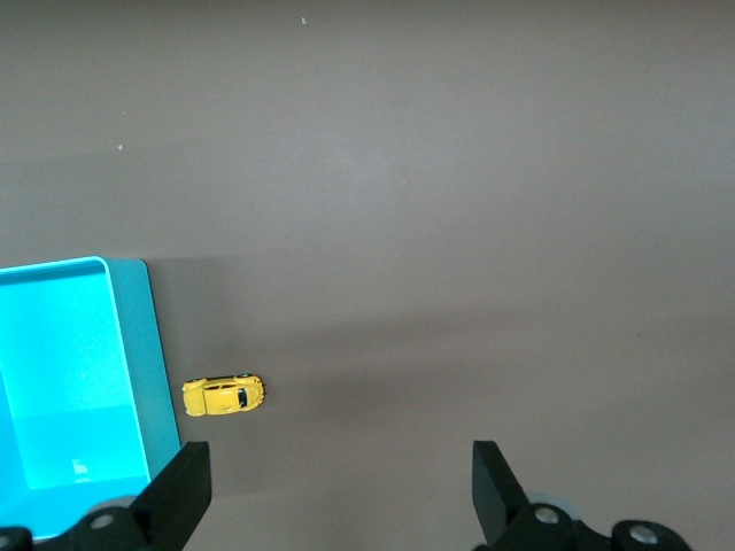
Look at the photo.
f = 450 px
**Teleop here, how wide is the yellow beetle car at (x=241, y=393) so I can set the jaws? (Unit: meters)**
0.047 m

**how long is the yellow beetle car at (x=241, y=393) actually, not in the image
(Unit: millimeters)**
106 mm

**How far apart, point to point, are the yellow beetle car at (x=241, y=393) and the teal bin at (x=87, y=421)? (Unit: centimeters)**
23.7 cm

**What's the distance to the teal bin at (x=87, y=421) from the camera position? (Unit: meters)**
0.616 m

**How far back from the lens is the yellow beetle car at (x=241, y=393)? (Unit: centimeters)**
57.6 cm

